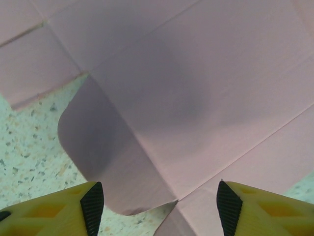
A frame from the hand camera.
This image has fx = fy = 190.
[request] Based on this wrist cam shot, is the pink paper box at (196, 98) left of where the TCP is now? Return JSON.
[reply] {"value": false}
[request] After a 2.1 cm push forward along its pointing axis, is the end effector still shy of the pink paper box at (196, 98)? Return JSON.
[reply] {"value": true}
